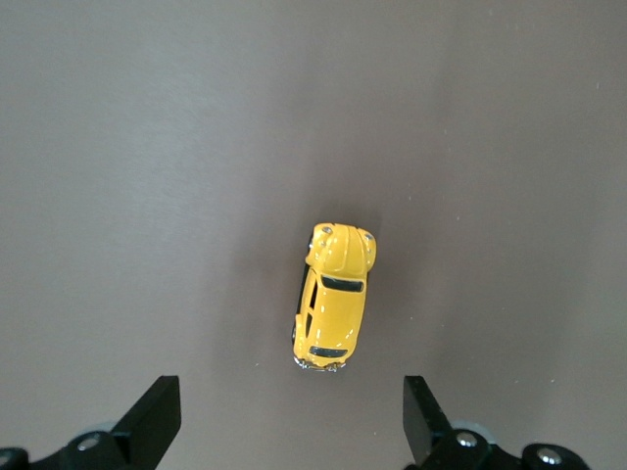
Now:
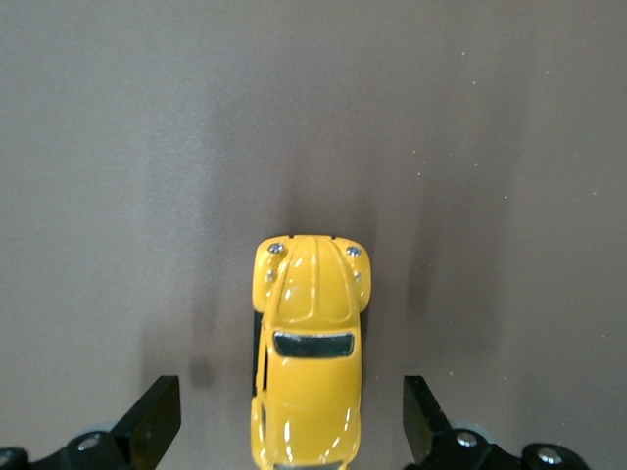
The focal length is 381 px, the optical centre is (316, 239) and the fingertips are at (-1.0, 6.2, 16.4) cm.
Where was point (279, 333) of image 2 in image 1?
[324, 275]
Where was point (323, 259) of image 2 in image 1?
[352, 238]
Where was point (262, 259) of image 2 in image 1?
[318, 235]
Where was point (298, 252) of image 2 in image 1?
[338, 233]
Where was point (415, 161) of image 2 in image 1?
[409, 190]
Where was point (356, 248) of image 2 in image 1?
[369, 235]
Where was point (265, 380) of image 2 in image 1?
[313, 300]
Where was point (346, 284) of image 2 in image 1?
[362, 254]
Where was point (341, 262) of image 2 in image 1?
[361, 242]
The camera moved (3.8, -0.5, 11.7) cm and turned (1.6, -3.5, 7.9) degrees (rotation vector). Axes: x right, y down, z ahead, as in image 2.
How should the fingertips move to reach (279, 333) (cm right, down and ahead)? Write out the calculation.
Same point in image 1: (324, 275)
Lens distortion: small
Corrected for the turn = (324, 275) rotated by (-1.6, 3.5, -7.9) degrees = (353, 283)
Disparity in x = 353 - 279 = 74 px
Pixels from centre = 353 - 316 = 37 px
Depth = (focal length · move right - pixels from centre · move ahead) / disparity = (381 · 3.8 - 37 · 11.7) / 74 = (1447.8 - 432.9) / 74 = 1014.9 / 74 = 13.7 cm
Right of the camera = (x - centre x) · depth / focal length = (279 - 316) · 13.7 / 381 = -1.3 cm
Down from the camera = (y - centre y) · depth / focal length = (333 - 239) · 13.7 / 381 = 3.4 cm
Offset = (right, down, depth) - fingertips = (-1.3, 3.4, 13.7) - (-1.0, 6.2, 16.4) = (-0.3, -2.8, -2.7) cm
Between the fingers? no
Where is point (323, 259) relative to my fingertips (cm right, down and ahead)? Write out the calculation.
Same point in image 1: (352, 238)
Lens distortion: small
Corrected for the turn = (352, 238) rotated by (-1.6, 3.5, -7.9) degrees = (376, 242)
Disparity in x = 376 - 323 = 53 px
Pixels from centre = 376 - 316 = 60 px
Depth = (focal length · move right - pixels from centre · move ahead) / disparity = (381 · 3.8 - 60 · 11.7) / 53 = (1447.8 - 702) / 53 = 745.8 / 53 = 14.1 cm
Right of the camera = (x - centre x) · depth / focal length = (323 - 316) · 14.1 / 381 = 0.3 cm
Down from the camera = (y - centre y) · depth / focal length = (259 - 239) · 14.1 / 381 = 0.7 cm
Offset = (right, down, depth) - fingertips = (0.3, 0.7, 14.1) - (-1.0, 6.2, 16.4) = (1.3, -5.5, -2.3) cm
Between the fingers? no
